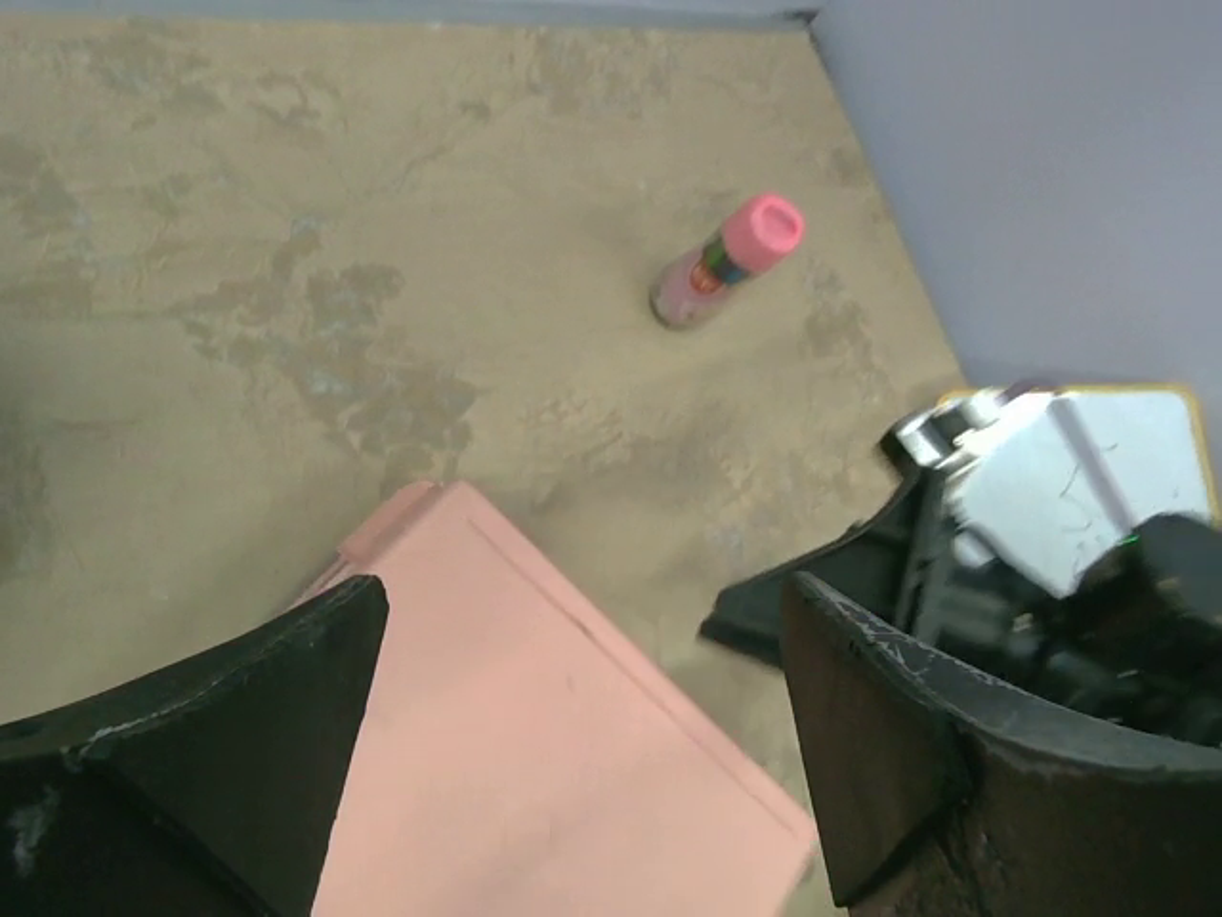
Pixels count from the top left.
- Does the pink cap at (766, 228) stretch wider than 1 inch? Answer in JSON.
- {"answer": true}
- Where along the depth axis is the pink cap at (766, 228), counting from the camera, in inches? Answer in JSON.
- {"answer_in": 18.0}
